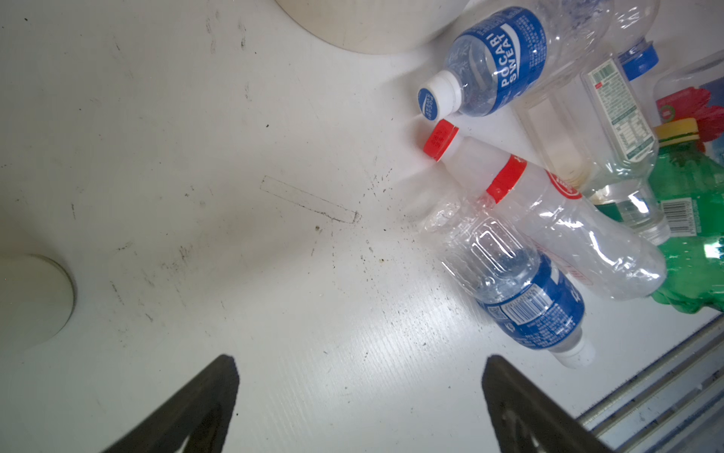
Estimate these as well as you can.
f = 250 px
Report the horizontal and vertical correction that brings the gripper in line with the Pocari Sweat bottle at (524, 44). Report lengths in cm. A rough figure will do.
12 centimeters to the right, 11 centimeters up

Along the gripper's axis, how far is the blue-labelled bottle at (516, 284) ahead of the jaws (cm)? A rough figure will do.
around 8 centimeters

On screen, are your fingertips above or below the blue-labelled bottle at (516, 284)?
below

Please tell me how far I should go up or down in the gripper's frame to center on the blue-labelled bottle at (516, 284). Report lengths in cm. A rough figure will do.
3 centimeters down

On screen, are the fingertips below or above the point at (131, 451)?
above

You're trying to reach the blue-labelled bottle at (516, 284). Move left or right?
right

